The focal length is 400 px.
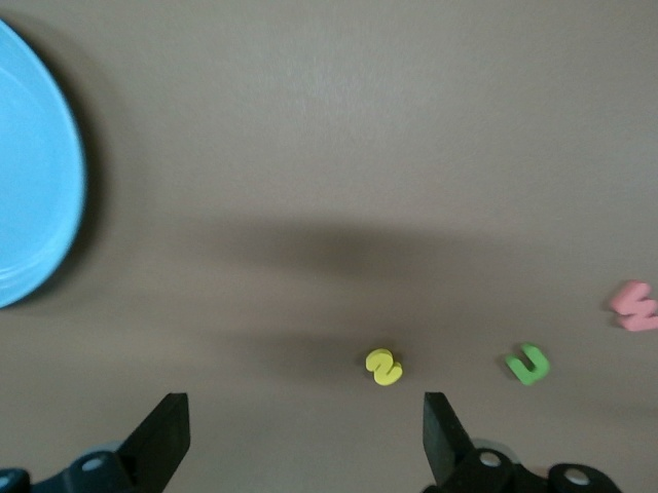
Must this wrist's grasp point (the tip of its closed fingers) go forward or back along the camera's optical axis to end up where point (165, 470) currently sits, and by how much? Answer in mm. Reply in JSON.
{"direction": "back", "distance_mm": 36}

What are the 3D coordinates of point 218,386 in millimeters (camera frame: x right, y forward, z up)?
(-83, 291, -100)

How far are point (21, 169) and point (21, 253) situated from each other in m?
0.055

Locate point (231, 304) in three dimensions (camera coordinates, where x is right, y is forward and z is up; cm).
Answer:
(-7.0, 27.7, -3.7)

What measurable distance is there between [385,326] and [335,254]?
0.062 meters

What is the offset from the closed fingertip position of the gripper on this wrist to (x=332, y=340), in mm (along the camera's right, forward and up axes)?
(11, 117, -1)

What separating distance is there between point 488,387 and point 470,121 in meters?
0.186

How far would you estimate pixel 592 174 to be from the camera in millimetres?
252

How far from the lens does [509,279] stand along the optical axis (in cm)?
26.9

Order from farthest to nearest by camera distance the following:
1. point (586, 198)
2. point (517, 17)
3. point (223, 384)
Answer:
1. point (223, 384)
2. point (586, 198)
3. point (517, 17)

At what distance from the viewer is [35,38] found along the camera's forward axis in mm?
242

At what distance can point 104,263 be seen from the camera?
0.891ft

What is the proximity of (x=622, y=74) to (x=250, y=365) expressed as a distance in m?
0.305

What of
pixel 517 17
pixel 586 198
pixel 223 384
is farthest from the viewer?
pixel 223 384

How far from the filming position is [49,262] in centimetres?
25.3

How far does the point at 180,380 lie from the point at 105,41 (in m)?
0.230

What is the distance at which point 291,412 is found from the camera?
0.965ft

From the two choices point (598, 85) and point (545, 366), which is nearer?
point (598, 85)

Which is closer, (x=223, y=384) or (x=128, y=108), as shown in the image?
(x=128, y=108)

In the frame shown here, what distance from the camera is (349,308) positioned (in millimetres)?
276

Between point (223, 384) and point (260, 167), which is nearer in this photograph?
point (260, 167)

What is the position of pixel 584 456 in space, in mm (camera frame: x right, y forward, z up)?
(190, 297, -155)

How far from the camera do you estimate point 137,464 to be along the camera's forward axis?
0.113 m

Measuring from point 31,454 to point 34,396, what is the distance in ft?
0.165

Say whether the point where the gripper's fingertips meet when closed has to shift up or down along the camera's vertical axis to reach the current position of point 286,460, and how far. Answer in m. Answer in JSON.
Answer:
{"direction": "down", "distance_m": 0.099}

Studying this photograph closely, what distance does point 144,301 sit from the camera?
27.7 cm

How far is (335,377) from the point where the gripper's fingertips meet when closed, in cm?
12.8
